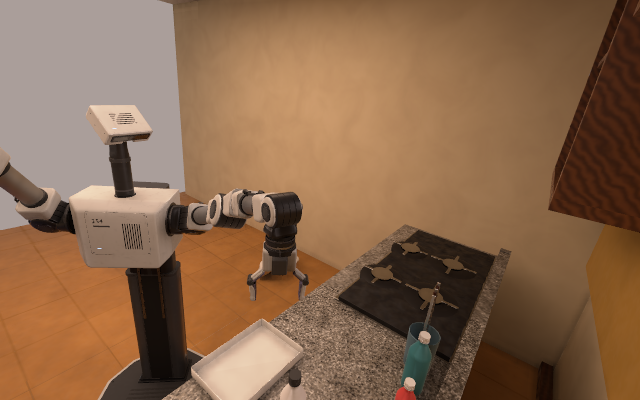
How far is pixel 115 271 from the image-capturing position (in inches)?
111.80

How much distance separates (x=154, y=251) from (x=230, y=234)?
8.721 feet

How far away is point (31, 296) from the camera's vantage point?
2439mm

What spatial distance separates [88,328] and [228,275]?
3.646 feet

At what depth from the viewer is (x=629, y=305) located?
1.035 meters

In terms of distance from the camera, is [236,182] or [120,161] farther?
[236,182]

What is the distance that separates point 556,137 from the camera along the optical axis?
1864 millimetres

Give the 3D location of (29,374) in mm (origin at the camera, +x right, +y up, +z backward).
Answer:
(-1776, -1067, -1831)

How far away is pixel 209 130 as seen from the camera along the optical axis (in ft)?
13.404

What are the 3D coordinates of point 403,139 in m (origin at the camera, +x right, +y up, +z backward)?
(0.686, 0.497, -2.461)

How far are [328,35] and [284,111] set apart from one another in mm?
864

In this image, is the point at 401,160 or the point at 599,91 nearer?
the point at 599,91

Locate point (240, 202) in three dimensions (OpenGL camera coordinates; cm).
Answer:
(-19.4, -0.6, -73.2)

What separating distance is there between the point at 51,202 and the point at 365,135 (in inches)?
86.06

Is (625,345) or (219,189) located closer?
(625,345)

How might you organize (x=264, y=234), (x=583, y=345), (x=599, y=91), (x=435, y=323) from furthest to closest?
(x=264, y=234), (x=583, y=345), (x=435, y=323), (x=599, y=91)

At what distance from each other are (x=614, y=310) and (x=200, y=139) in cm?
440.3

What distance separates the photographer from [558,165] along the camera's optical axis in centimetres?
171.5

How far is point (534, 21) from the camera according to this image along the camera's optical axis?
1806 mm

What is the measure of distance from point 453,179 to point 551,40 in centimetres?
100.6

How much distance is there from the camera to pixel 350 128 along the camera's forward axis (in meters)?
2.741

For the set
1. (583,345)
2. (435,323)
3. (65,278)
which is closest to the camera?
(435,323)

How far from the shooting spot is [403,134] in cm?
245.2
